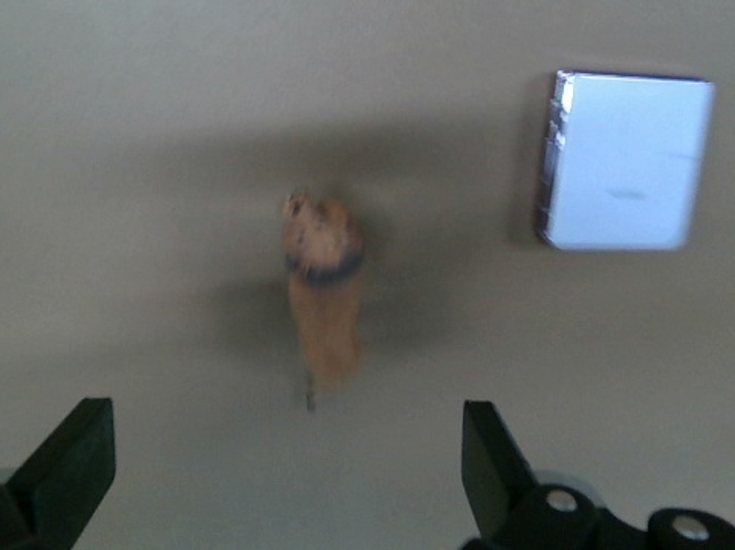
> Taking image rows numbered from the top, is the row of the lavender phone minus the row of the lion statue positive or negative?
negative
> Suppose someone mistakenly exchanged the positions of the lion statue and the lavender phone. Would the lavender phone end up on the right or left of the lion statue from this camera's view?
left
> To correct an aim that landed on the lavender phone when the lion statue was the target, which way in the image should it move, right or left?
left
